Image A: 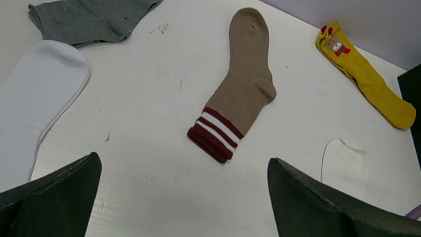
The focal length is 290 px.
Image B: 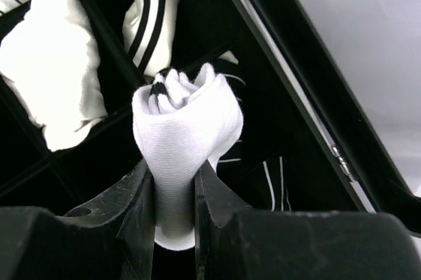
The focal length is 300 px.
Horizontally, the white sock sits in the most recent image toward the left.
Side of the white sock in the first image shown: right.
